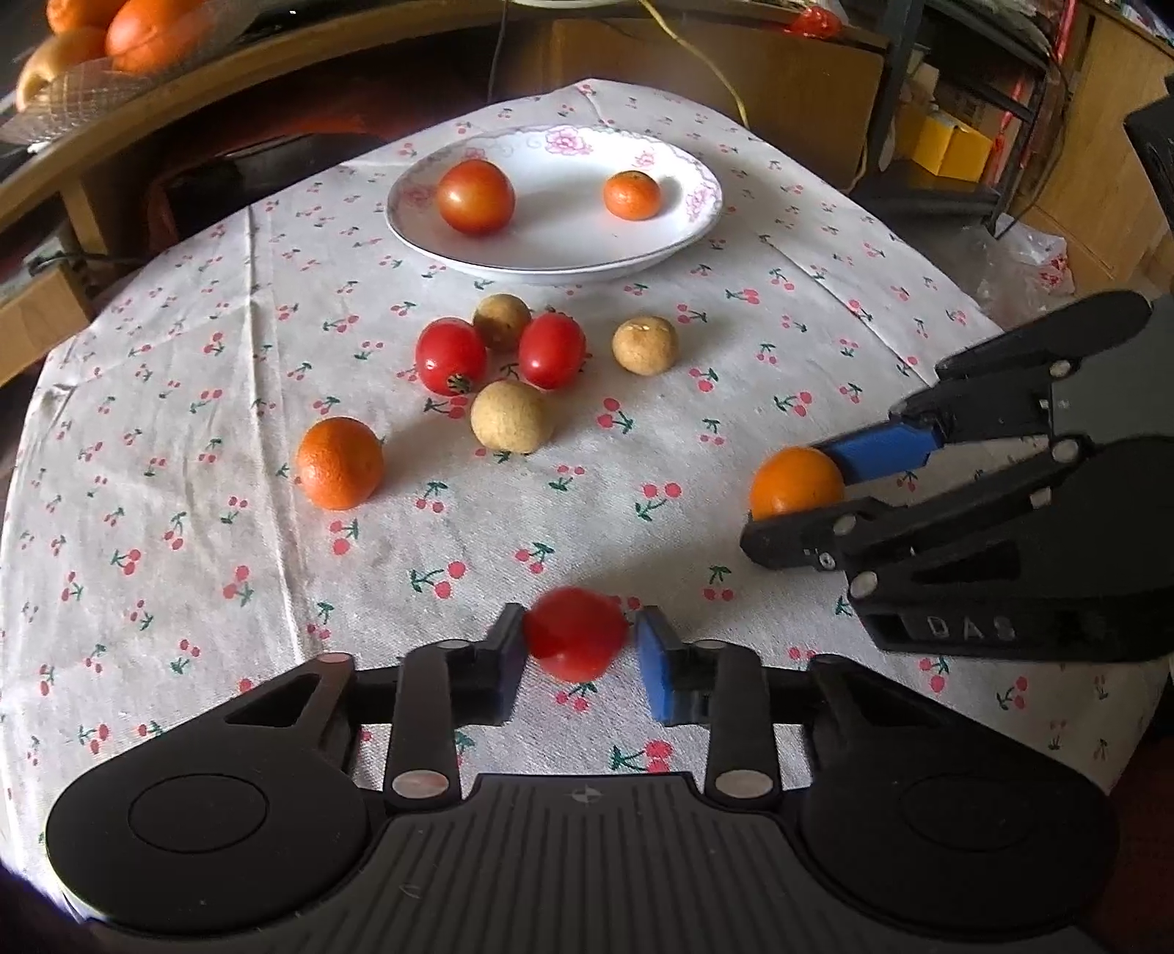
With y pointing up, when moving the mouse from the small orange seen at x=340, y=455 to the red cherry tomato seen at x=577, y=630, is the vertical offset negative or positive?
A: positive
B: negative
B
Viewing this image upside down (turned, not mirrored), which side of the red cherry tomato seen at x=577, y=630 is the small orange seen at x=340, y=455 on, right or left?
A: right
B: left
A
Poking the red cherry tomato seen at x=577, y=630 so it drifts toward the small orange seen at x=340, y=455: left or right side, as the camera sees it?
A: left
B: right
B
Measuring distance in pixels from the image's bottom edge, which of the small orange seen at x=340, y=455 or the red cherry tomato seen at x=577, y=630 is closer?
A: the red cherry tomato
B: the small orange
A
